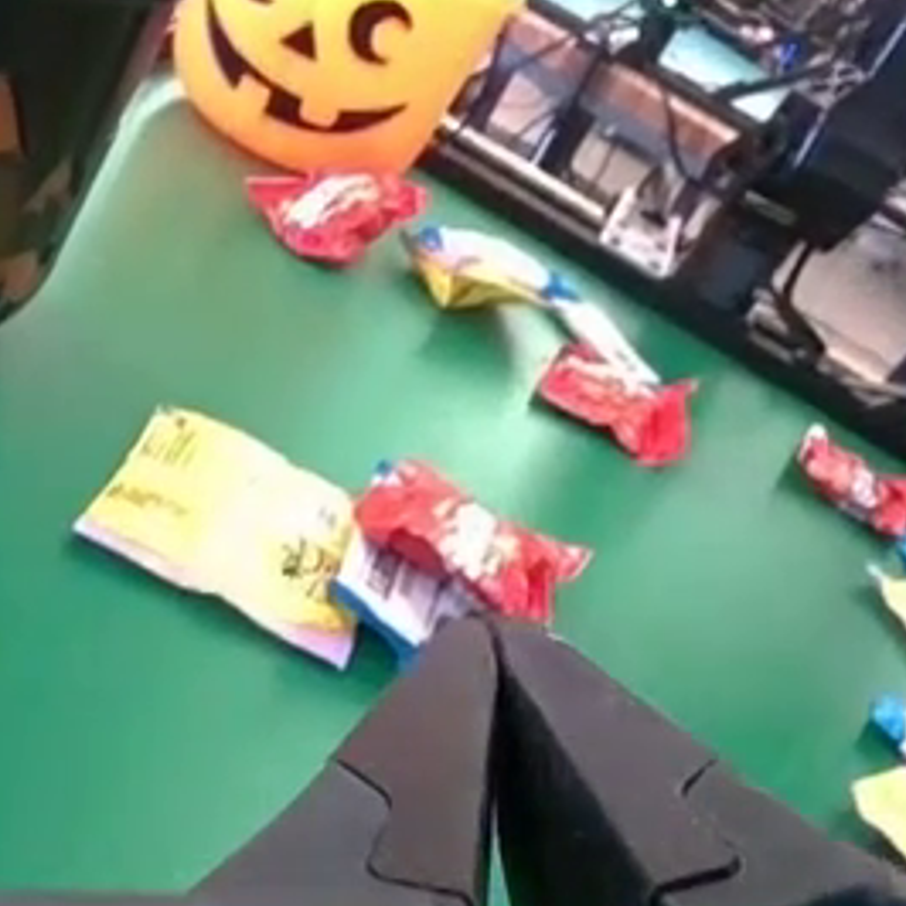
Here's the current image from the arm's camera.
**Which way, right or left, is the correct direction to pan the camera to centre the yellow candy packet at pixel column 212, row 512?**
Left

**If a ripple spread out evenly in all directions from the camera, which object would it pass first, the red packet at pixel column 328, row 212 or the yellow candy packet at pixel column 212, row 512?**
The yellow candy packet

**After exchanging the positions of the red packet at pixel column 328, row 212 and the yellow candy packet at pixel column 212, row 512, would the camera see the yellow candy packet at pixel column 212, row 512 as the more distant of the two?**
Yes

